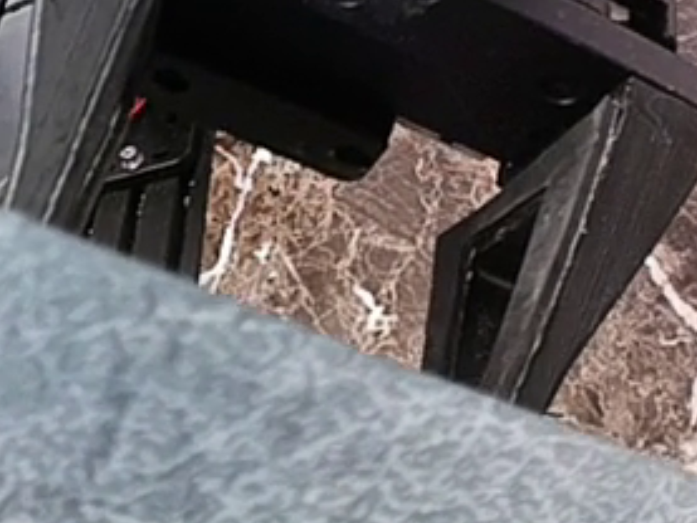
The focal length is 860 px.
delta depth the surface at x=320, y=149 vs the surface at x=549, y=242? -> About 0.042m
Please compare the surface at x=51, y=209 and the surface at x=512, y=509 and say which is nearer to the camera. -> The surface at x=512, y=509
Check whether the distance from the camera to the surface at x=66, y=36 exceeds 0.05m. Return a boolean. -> True
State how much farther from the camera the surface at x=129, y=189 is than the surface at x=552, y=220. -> About 0.337m
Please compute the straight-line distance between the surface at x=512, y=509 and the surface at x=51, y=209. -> About 0.072m
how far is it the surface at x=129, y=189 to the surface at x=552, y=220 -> About 0.372m
